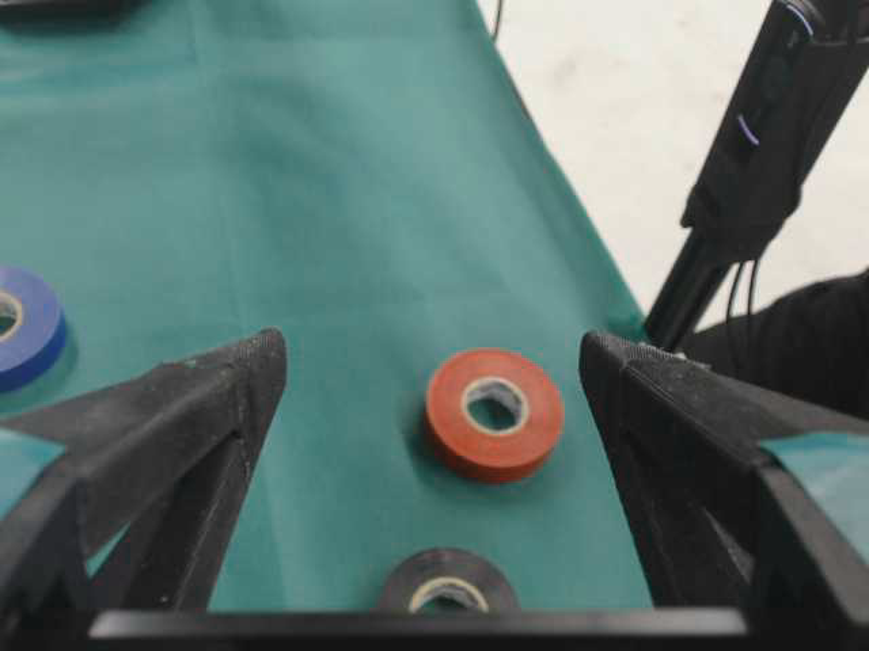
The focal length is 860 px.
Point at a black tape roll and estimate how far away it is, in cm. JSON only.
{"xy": [454, 575], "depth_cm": 40.6}
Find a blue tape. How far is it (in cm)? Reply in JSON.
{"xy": [31, 346], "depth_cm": 45.4}
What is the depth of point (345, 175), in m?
0.592
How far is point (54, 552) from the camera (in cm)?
9.0
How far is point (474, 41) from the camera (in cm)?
71.1
